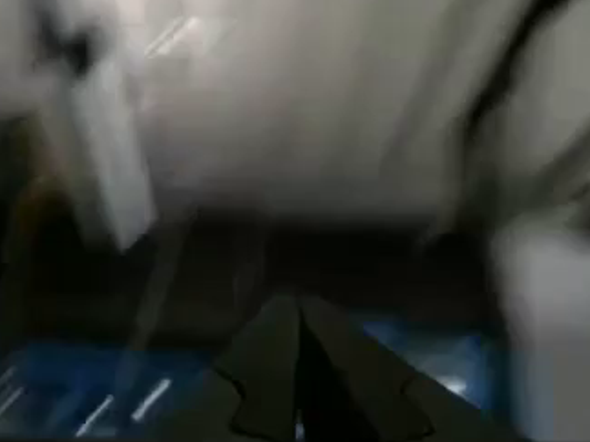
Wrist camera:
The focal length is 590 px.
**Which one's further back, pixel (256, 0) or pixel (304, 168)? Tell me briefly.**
It's pixel (304, 168).

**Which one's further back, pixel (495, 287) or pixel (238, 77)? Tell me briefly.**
It's pixel (495, 287).

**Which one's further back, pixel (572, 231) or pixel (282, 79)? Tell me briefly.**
It's pixel (572, 231).

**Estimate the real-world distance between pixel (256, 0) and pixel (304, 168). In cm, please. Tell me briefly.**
~31.1 cm

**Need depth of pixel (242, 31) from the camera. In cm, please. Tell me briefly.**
Approximately 72.6 cm.

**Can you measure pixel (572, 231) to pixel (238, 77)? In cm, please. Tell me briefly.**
Roughly 60.1 cm.

